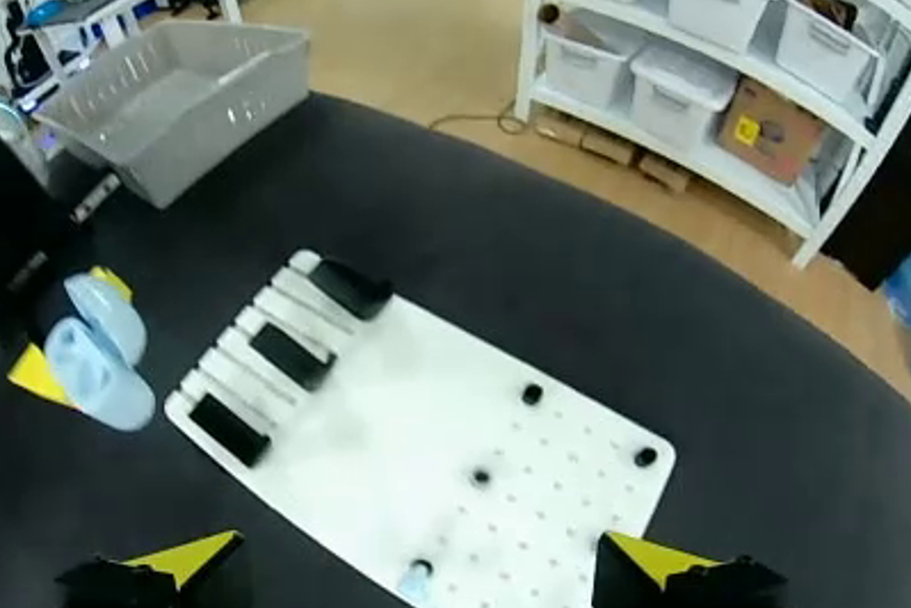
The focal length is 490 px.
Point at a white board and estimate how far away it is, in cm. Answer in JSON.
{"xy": [412, 465], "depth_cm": 27.2}
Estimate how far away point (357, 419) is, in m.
0.286
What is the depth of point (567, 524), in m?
0.255
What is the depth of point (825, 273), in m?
1.283
